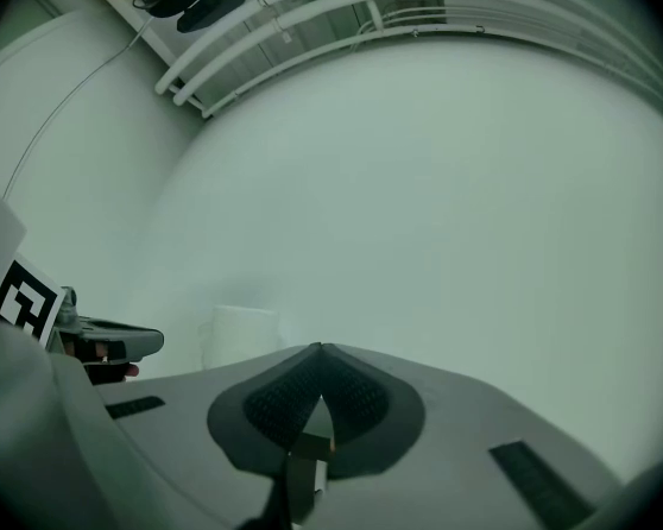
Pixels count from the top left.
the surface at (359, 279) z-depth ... 0.239 meters
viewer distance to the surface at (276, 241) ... 0.309 meters
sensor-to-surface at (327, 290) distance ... 0.248 meters
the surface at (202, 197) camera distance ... 0.488 meters
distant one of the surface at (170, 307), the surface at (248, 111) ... The surface at (248, 111)
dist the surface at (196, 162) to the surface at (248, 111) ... 0.391 meters
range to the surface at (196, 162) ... 0.679 meters
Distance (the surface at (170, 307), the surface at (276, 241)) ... 0.347 meters
